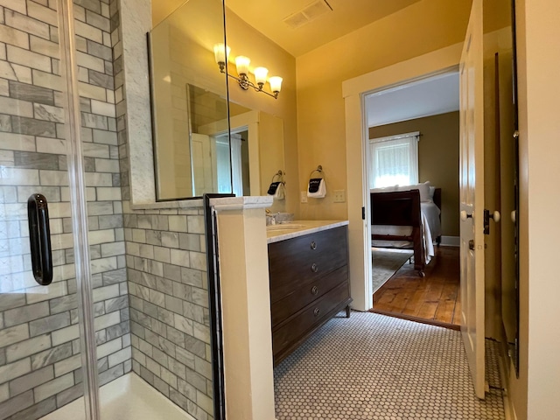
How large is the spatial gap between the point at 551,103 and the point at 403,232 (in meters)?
2.80

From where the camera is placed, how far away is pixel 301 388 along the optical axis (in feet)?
4.74

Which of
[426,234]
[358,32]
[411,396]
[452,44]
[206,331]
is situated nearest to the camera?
[206,331]

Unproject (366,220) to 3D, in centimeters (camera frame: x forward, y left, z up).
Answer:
(229, -76, -10)

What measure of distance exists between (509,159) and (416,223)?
1965 mm

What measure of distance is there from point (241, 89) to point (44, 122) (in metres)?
1.30

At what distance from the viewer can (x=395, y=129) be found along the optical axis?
561 cm

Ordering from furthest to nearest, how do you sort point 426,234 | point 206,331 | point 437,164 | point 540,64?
point 437,164, point 426,234, point 206,331, point 540,64

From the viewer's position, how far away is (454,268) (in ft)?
11.6

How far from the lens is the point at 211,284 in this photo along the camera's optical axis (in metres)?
1.04

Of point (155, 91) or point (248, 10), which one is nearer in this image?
point (155, 91)

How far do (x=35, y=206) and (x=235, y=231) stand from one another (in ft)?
2.87

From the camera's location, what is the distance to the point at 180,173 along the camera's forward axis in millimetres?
1549

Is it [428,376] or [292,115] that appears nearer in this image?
[428,376]

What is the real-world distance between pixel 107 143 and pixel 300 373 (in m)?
1.75

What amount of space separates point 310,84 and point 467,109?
4.93 ft

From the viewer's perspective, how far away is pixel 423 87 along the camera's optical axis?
12.3 feet

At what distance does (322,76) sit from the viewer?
2.47 meters

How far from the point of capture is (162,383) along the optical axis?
134 centimetres

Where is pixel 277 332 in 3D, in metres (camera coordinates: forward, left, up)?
(1.43, 0.01, -0.68)

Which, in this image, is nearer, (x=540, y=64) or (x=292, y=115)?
(x=540, y=64)

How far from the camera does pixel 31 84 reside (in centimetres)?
120

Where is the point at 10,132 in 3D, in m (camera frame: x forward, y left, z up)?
(1.15, 1.18, 0.34)
